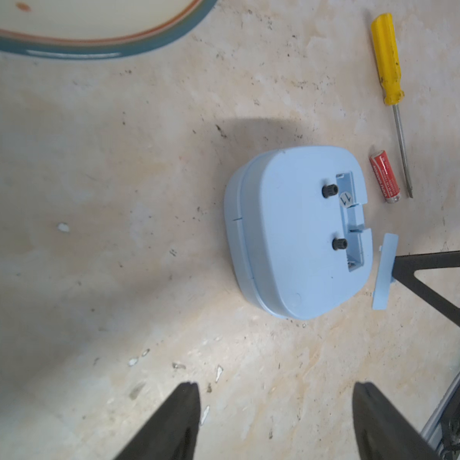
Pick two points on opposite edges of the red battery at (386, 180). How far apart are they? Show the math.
True size ≈ 4.7 cm
Endpoints: (377, 154), (395, 202)
Apparent size = √((395 − 377)² + (202 − 154)²) = 51 px
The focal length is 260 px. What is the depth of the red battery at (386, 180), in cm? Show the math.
Distance from the camera = focal length × true size ÷ apparent size = 260 × 4.7 ÷ 51 = 24.0 cm
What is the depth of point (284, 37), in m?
0.174
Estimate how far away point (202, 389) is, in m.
0.143
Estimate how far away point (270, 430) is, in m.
0.172
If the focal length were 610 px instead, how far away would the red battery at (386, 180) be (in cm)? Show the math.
Distance from the camera = focal length × true size ÷ apparent size = 610 × 4.7 ÷ 51 = 56.2 cm
